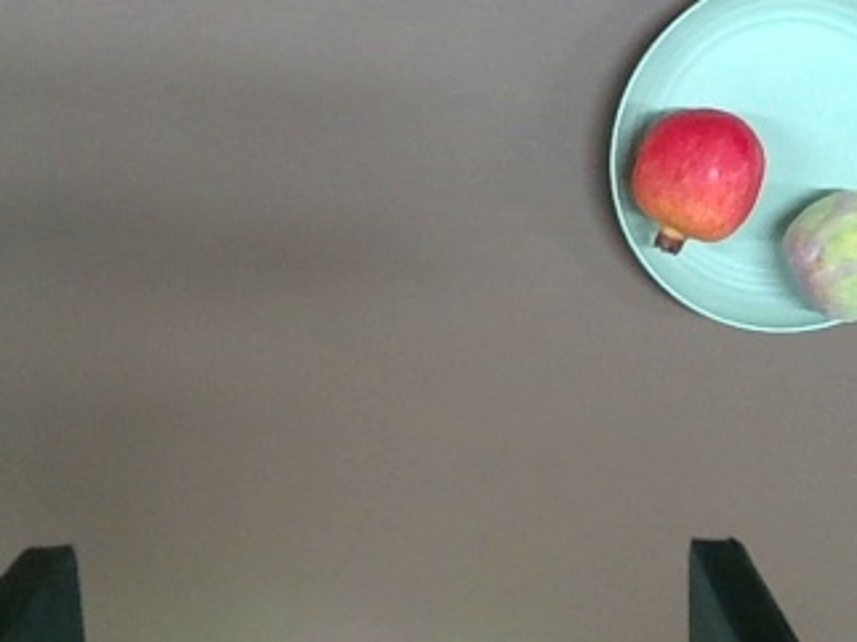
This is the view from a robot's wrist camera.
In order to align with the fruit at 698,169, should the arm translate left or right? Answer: right
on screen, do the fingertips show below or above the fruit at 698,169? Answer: below
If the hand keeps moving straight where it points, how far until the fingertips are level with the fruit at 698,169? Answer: roughly 40.9 cm
